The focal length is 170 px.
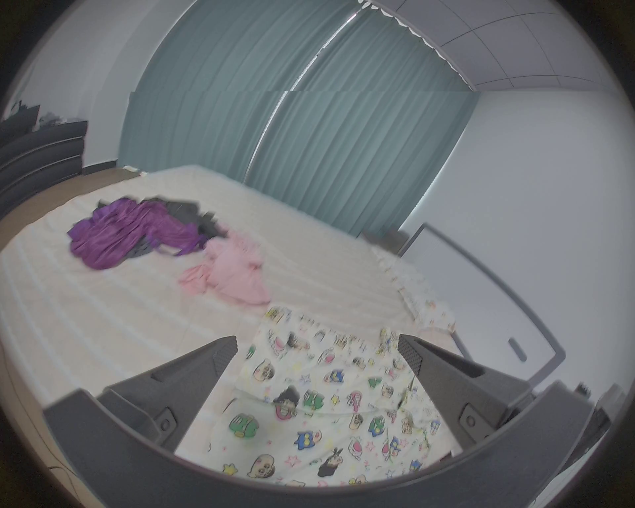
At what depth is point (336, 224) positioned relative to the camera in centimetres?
175.7

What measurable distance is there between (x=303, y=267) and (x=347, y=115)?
1.386 metres

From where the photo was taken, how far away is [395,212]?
5.680ft

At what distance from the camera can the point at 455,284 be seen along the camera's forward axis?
38.69 inches

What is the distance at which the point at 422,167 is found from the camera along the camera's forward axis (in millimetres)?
1476

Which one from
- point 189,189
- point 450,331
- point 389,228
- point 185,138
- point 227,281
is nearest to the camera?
point 227,281

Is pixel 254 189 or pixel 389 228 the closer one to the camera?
pixel 254 189

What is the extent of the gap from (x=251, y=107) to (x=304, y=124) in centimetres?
47.8

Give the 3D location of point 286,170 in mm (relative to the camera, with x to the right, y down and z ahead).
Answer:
(-260, -749, 1434)

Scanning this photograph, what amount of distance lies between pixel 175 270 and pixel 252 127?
1402mm

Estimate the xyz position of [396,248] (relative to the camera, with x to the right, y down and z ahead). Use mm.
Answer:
(827, -56, 1655)

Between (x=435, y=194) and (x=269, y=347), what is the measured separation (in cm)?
187.9

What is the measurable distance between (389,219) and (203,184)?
1739mm

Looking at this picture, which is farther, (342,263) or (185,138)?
(185,138)

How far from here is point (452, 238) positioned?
115.4cm

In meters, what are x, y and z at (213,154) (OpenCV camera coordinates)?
(-0.921, -0.895, 1.274)

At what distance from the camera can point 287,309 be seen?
1.518 ft

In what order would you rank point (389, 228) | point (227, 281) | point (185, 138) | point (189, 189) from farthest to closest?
point (389, 228) → point (185, 138) → point (189, 189) → point (227, 281)

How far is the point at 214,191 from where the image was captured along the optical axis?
0.863 m

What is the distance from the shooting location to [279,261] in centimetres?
64.7

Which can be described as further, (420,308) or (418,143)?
(418,143)

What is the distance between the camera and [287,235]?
87.0cm

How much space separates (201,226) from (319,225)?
90.3 centimetres
